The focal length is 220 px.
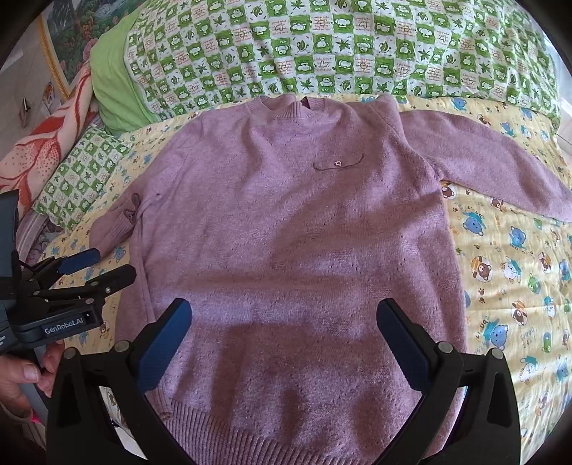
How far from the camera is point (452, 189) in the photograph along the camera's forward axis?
21.8 centimetres

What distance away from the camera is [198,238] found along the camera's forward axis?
25.1 cm

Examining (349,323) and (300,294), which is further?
(300,294)

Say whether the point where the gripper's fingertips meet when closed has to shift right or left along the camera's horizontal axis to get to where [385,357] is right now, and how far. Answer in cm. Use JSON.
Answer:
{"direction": "right", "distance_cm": 7.4}

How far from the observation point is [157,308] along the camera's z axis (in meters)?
0.206

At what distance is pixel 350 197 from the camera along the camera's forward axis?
228 mm

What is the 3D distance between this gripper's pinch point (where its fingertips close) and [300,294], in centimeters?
5.5

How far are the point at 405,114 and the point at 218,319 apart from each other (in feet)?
1.297

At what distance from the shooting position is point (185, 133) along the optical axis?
0.387m

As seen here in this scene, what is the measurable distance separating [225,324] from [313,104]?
345 millimetres

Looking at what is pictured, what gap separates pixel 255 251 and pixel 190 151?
0.812ft

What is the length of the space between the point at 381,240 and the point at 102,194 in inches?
25.32

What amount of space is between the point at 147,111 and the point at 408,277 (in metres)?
0.694

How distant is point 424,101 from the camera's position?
1.046 feet

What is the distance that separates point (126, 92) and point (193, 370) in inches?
26.99

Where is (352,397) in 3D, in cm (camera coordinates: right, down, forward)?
(5.0, 11.7, 12.3)

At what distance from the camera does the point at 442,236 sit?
0.179 m

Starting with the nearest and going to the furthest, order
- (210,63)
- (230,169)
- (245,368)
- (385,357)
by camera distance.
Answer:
(385,357) → (245,368) → (230,169) → (210,63)

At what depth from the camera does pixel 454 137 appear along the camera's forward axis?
0.774 ft

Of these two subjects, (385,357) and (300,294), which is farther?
(300,294)

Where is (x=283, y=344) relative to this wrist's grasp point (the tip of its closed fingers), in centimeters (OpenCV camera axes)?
(-0.2, 4.9, 2.9)

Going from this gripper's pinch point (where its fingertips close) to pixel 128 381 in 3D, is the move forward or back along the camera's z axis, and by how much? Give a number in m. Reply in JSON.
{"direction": "back", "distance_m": 0.087}

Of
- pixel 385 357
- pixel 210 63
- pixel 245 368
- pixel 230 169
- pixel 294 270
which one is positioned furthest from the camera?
pixel 210 63

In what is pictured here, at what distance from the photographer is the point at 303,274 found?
19.4 centimetres

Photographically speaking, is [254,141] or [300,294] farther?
[254,141]

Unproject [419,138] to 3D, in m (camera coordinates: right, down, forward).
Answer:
(0.197, -0.142, 0.253)

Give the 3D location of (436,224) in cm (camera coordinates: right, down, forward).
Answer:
(15.6, -1.1, 18.6)
